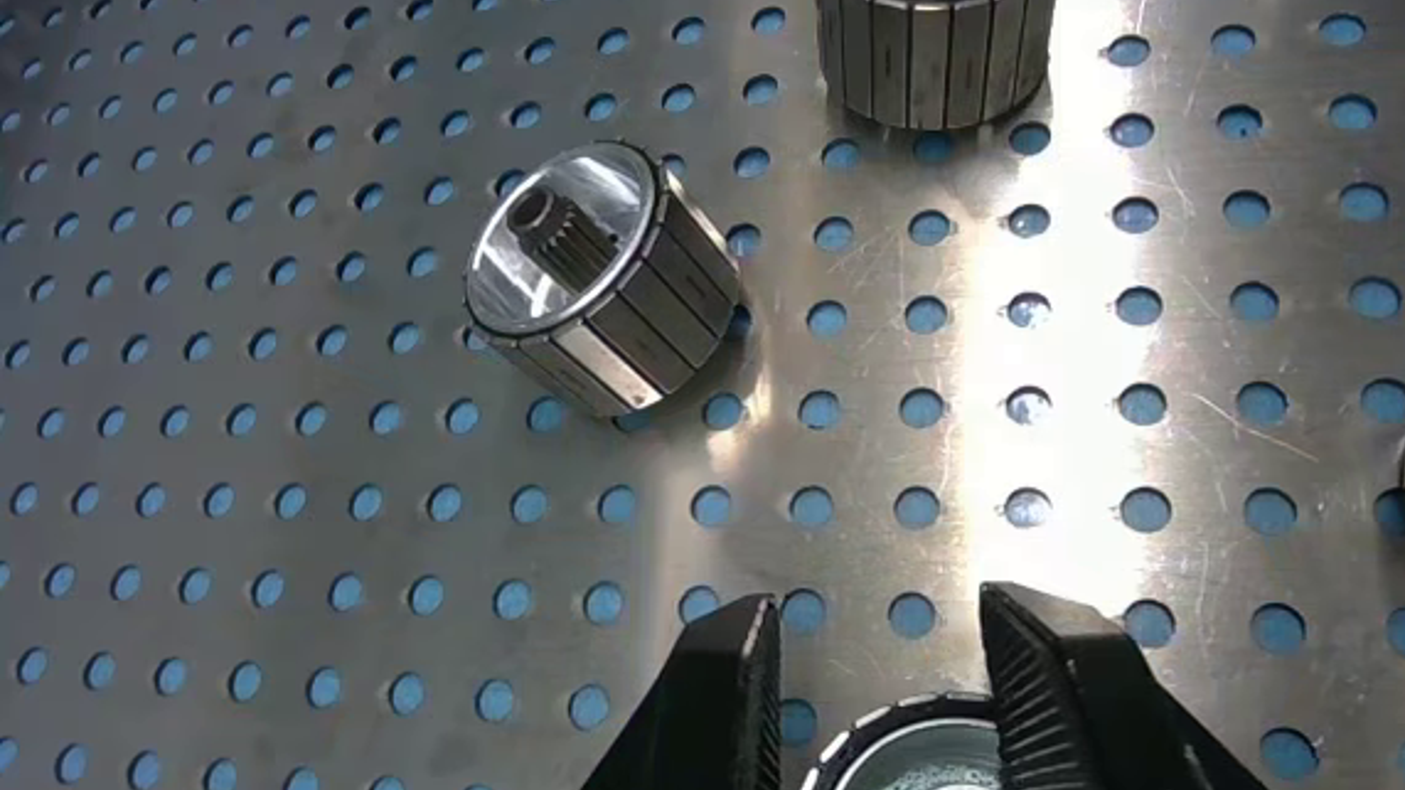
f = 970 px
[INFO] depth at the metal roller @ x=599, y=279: 5 in.
